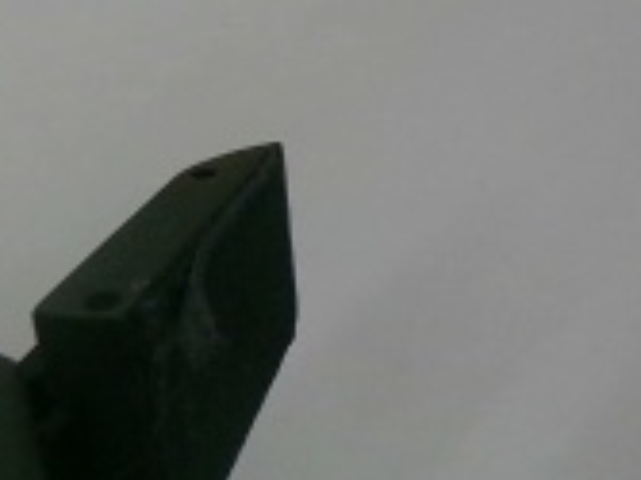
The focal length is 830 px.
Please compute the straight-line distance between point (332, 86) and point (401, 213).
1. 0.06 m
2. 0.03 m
1
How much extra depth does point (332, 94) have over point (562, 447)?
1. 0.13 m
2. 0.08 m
2
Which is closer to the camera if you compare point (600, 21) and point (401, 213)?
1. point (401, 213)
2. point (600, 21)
1
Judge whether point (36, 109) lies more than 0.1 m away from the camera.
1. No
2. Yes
2
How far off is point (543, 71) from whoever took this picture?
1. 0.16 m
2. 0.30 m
2
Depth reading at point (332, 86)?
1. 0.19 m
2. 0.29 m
2
